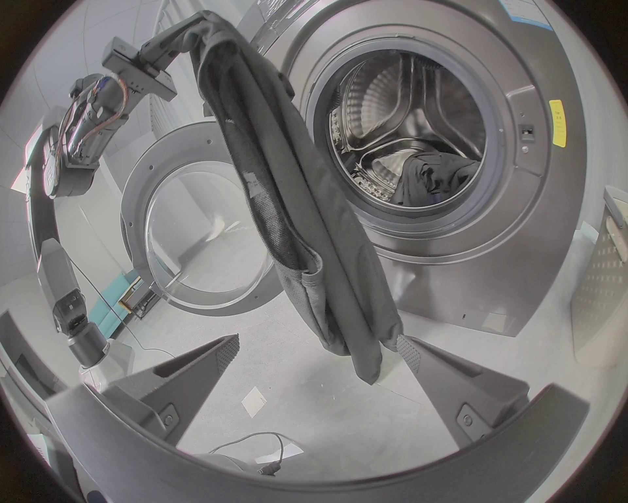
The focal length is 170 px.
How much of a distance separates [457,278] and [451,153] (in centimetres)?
33.7

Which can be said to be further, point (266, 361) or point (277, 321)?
point (277, 321)

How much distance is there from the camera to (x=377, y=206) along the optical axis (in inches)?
14.54

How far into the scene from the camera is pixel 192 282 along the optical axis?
1.148ft

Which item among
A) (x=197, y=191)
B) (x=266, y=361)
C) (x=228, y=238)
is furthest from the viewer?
(x=266, y=361)

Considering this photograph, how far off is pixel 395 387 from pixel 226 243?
53.2cm

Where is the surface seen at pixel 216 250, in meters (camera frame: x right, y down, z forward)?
(-0.218, -0.003, 0.345)

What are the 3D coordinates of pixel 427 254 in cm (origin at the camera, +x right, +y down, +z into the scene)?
(22.1, 0.7, 29.6)

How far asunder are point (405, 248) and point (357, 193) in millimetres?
164

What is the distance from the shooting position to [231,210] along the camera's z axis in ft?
1.052

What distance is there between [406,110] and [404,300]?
0.523 meters

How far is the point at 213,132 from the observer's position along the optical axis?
25.1 centimetres

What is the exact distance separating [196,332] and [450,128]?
1.433 metres

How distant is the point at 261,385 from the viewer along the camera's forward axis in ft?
1.550

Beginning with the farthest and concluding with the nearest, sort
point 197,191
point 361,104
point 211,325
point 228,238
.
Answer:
point 211,325 → point 361,104 → point 228,238 → point 197,191

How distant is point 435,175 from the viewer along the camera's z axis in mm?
301

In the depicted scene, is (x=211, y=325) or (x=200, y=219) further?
(x=211, y=325)

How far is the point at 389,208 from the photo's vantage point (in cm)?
35.6

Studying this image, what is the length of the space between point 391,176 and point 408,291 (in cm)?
37.7

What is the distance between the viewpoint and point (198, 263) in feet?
1.113

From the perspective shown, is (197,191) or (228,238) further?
(228,238)

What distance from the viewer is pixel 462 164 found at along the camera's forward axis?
24.7 cm

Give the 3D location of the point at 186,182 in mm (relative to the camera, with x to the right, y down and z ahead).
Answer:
(-249, -133, 267)
